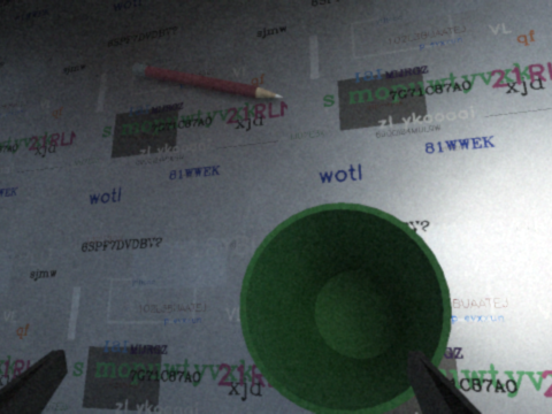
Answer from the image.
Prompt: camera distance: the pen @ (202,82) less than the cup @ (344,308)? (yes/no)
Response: No

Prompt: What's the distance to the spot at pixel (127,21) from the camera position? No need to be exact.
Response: About 0.40 m

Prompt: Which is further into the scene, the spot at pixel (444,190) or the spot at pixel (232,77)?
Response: The spot at pixel (232,77)

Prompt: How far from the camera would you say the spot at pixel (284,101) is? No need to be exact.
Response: About 0.33 m

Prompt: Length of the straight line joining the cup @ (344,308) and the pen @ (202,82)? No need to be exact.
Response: About 0.21 m

